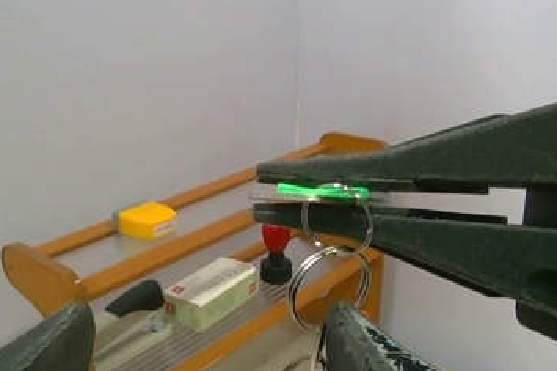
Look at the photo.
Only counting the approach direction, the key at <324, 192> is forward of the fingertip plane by 23 mm.
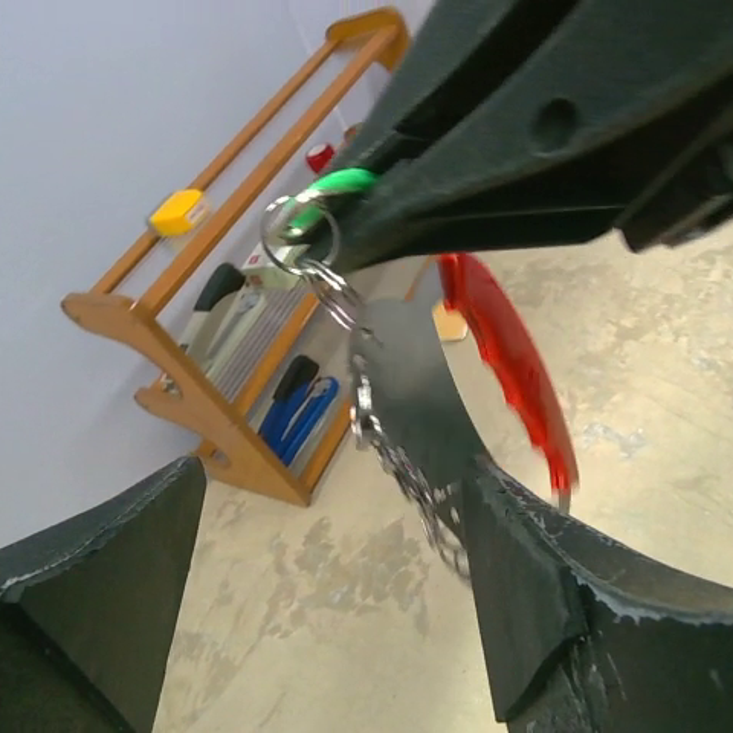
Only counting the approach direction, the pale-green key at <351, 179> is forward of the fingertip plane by 34 mm.
